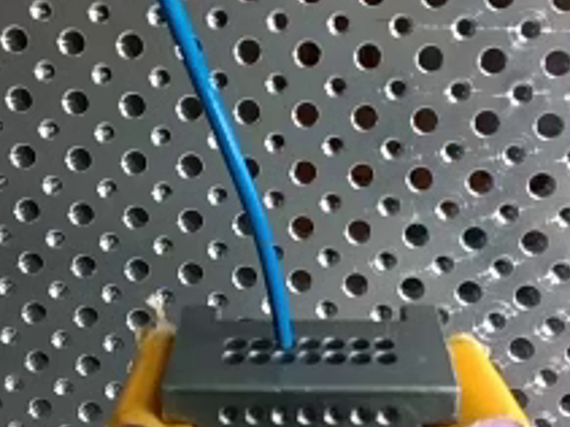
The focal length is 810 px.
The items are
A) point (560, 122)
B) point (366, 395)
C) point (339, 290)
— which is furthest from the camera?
point (339, 290)

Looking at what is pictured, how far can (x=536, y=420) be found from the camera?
11.69 inches

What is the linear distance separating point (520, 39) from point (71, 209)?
0.17 meters

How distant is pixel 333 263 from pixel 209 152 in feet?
0.20

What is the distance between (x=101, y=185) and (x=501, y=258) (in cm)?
14.4

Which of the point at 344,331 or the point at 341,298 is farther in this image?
the point at 341,298

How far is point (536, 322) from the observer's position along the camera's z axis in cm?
28.7

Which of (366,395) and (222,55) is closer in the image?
(366,395)

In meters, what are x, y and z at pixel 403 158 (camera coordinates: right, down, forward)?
(0.041, -0.019, 0.277)

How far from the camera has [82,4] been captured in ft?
0.91

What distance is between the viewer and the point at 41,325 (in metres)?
0.31

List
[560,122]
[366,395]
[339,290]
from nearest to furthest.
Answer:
[366,395] < [560,122] < [339,290]

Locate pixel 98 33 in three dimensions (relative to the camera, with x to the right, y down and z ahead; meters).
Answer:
(-0.063, -0.060, 0.278)

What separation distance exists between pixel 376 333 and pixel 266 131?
0.16m

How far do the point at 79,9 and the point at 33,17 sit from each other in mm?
17

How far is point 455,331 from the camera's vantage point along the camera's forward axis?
291mm

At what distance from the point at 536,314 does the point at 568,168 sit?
53 mm

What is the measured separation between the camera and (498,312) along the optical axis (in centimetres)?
28.7

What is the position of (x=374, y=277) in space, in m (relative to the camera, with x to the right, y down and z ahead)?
(0.032, 0.023, 0.289)

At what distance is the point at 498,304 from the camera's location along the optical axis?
286 millimetres

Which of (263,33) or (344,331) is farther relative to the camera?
(263,33)

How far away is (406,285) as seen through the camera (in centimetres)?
29.4

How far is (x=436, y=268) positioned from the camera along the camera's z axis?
0.29 m
